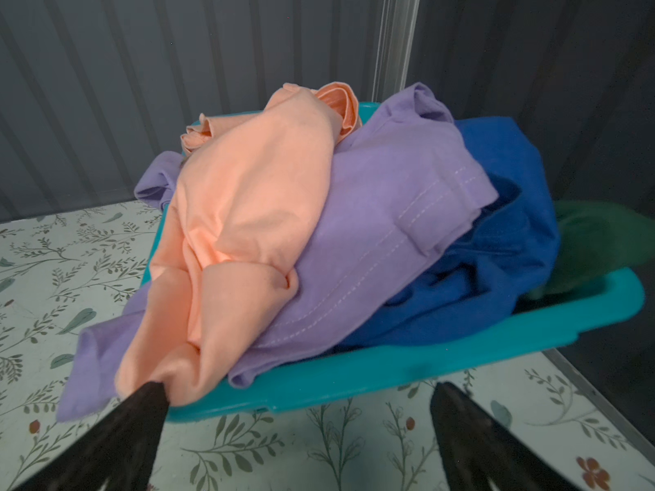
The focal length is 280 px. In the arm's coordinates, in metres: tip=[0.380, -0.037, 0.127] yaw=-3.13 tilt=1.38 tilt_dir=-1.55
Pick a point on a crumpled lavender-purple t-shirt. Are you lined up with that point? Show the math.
Crumpled lavender-purple t-shirt: pixel (380, 213)
Where the gripper would land if lowered vertically: (297, 418)
Offset right in the image: about 0.039 m
Offset up in the image: about 0.065 m
Image right, in the arm's axes = (cos(yaw), sin(yaw)) = (cos(-3.13), sin(-3.13)) = (-1.000, -0.012)
Image up, in the arm's axes = (-sin(yaw), cos(yaw)) = (0.012, -1.000)
Move = offset right * image right + offset up * image up = 0.039 * (-1.000, -0.012) + 0.065 * (0.012, -1.000) = (-0.038, -0.065) m
New position = tip + move = (0.380, -0.037) + (-0.038, -0.065) = (0.342, -0.102) m
Length of the move = sqrt((-0.038)^2 + (-0.065)^2) = 0.075 m
Lined up (within 0.02 m)? 0.075 >= 0.02, so no
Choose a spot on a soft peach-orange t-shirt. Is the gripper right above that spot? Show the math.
Soft peach-orange t-shirt: pixel (257, 203)
Where the gripper would land if lowered vertically: (297, 418)
Offset right in the image: about -0.020 m
Offset up in the image: about 0.076 m
Image right, in the arm's axes = (cos(yaw), sin(yaw)) = (cos(-3.13), sin(-3.13)) = (-1.000, -0.012)
Image up, in the arm's axes = (-sin(yaw), cos(yaw)) = (0.012, -1.000)
Move = offset right * image right + offset up * image up = -0.020 * (-1.000, -0.012) + 0.076 * (0.012, -1.000) = (0.021, -0.076) m
New position = tip + move = (0.380, -0.037) + (0.021, -0.076) = (0.401, -0.113) m
Length of the move = sqrt(0.021^2 + (-0.076)^2) = 0.079 m
Lined up (within 0.02 m)? 0.079 >= 0.02, so no
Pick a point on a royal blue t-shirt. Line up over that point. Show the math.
Royal blue t-shirt: pixel (507, 237)
Where the gripper would land if lowered vertically: (297, 418)
Offset right in the image: about 0.108 m
Offset up in the image: about 0.068 m
Image right, in the arm's axes = (cos(yaw), sin(yaw)) = (cos(-3.13), sin(-3.13)) = (-1.000, -0.012)
Image up, in the arm's axes = (-sin(yaw), cos(yaw)) = (0.012, -1.000)
Move = offset right * image right + offset up * image up = 0.108 * (-1.000, -0.012) + 0.068 * (0.012, -1.000) = (-0.107, -0.069) m
New position = tip + move = (0.380, -0.037) + (-0.107, -0.069) = (0.273, -0.106) m
Length of the move = sqrt((-0.107)^2 + (-0.069)^2) = 0.127 m
Lined up before moving (within 0.02 m)? 0.127 >= 0.02, so no
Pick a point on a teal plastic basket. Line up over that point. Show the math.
Teal plastic basket: pixel (474, 340)
Where the gripper would land if lowered vertically: (297, 418)
Offset right in the image: about 0.077 m
Offset up in the image: about 0.025 m
Image right, in the arm's axes = (cos(yaw), sin(yaw)) = (cos(-3.13), sin(-3.13)) = (-1.000, -0.012)
Image up, in the arm's axes = (-sin(yaw), cos(yaw)) = (0.012, -1.000)
Move = offset right * image right + offset up * image up = 0.077 * (-1.000, -0.012) + 0.025 * (0.012, -1.000) = (-0.077, -0.026) m
New position = tip + move = (0.380, -0.037) + (-0.077, -0.026) = (0.303, -0.063) m
Length of the move = sqrt((-0.077)^2 + (-0.026)^2) = 0.081 m
Lined up before moving (within 0.02 m)? 0.081 >= 0.02, so no
